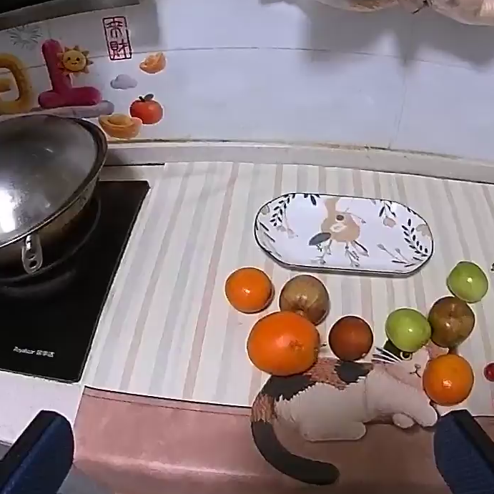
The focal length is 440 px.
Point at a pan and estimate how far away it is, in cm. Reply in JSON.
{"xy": [1, 204], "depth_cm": 49.9}
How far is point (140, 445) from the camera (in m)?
0.488
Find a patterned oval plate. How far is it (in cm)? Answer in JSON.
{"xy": [303, 230], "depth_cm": 68.6}
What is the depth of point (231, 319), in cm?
59.7
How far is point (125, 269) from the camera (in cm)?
65.8
